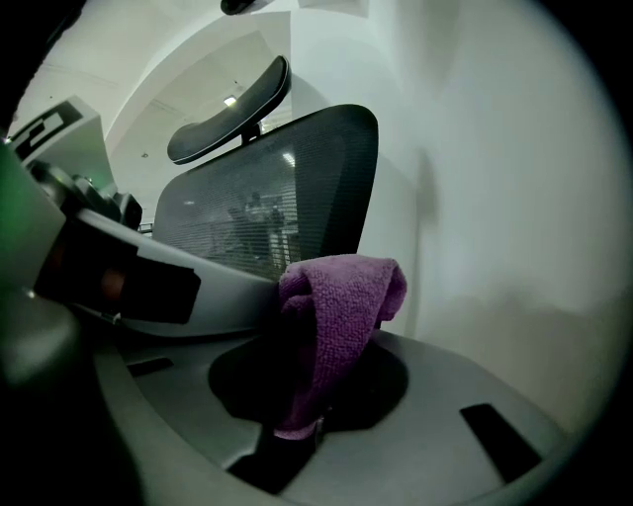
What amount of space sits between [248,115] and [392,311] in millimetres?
329

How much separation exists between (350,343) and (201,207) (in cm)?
32.5

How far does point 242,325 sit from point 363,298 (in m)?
0.072

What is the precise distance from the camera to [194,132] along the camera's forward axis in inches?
9.65

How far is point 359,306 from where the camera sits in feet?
0.224

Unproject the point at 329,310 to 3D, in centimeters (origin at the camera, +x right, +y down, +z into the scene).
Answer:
(0.8, 2.9, 6.6)

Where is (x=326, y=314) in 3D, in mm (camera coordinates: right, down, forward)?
(7, 31, 65)

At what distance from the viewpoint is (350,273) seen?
3.13 inches

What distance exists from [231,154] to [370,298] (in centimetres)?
33.4

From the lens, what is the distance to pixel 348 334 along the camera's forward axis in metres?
0.063

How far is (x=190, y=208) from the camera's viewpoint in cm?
25.9

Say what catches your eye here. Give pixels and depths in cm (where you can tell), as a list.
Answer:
- folded purple terry cloth [341,317]: 6.6 cm
- office chair [288,189]
- plain white wall [495,199]

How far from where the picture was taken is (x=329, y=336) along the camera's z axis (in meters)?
0.062

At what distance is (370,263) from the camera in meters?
0.085

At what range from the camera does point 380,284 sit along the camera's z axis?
76 mm
